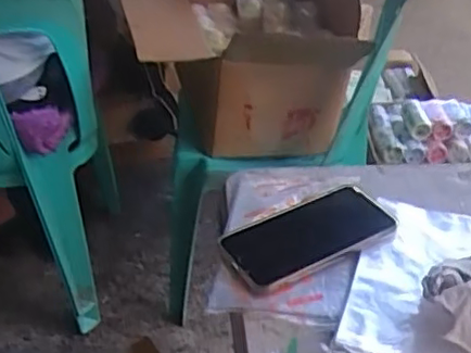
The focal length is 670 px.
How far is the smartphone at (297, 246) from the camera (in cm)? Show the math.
Edges: (232, 270), (382, 207)
Physical size parallel to the image plane ≈ 15.0 cm
Size in pixels = sqrt((382 - 232)^2 + (270 - 207)^2) = 163 px
Depth = focal length * physical size / size in pixels = 670 * 15.0 / 163 = 61.7 cm
